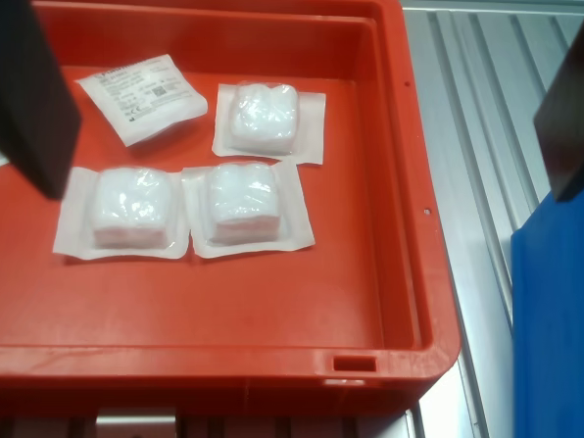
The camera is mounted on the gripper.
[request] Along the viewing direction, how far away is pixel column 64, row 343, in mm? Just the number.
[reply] 368
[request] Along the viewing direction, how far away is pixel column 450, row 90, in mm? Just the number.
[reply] 513
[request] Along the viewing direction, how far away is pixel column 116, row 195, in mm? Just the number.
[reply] 393
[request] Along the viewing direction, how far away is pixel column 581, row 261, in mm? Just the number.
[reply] 327
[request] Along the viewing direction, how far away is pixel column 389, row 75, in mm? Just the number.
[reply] 412
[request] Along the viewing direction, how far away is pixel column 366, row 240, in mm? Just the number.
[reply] 425
